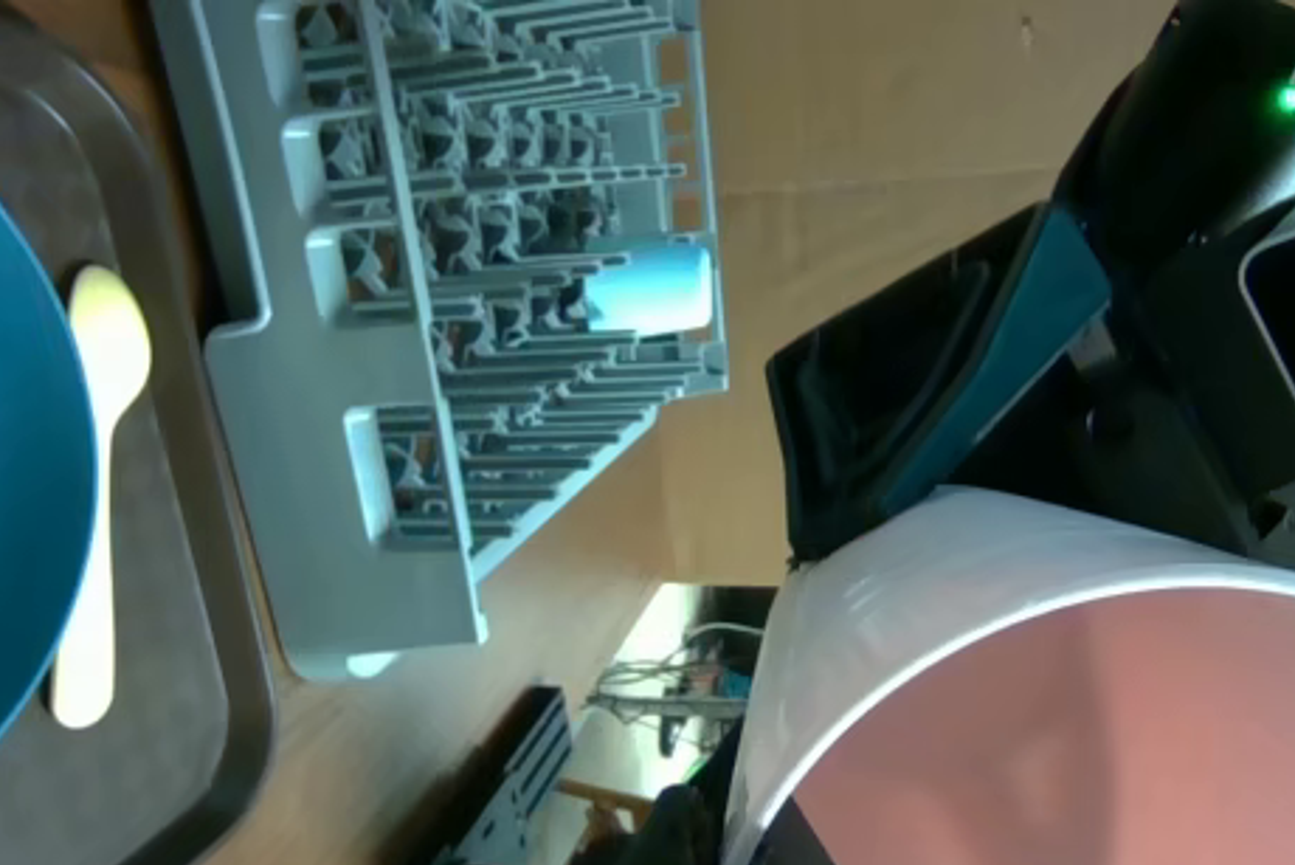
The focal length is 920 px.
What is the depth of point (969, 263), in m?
0.156
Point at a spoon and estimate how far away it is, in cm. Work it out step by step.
Pixel: (108, 328)
Endpoints: (90, 726), (112, 276)
Size in pixels = √((112 - 90)² + (726 - 276)²) = 451 px
Actual size ≈ 15.8 cm
Distance from the camera = focal length · actual size / size in pixels = 920 · 15.8 / 451 = 32.2 cm
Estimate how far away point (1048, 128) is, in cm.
78.4
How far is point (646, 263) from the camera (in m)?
0.650
